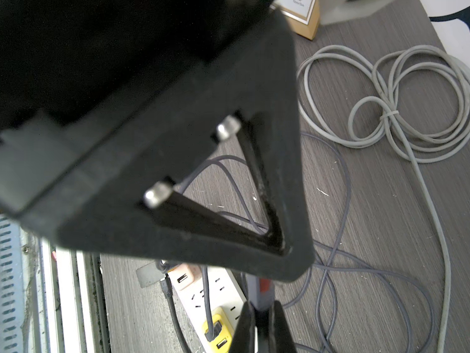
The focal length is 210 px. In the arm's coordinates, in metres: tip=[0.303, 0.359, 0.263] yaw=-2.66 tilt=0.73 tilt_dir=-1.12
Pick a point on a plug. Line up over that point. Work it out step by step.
Plug: pixel (261, 294)
Spot straight below the gripper: (260, 270)
Offset right in the picture ≈ -0.002 m
Offset up in the picture ≈ 0.009 m, after correcting for the viewing angle (in raw pixels, the point is below the landing spot)
Picture right, in the arm's axes = (cos(yaw), sin(yaw)) = (cos(-2.66), sin(-2.66)) = (-0.886, -0.463)
Picture up, in the arm's axes = (-sin(yaw), cos(yaw)) = (0.463, -0.886)
Move = offset right × picture right + offset up × picture up = -0.002 × (-0.886, -0.463) + 0.009 × (0.463, -0.886) = (0.006, -0.007) m
New position = tip + move = (0.303, 0.359) + (0.006, -0.007) = (0.309, 0.352) m
Length of the move = √(0.006² + (-0.007)²) = 0.009 m
Lined up before moving (within 0.02 m)? 0.009 < 0.02, so yes
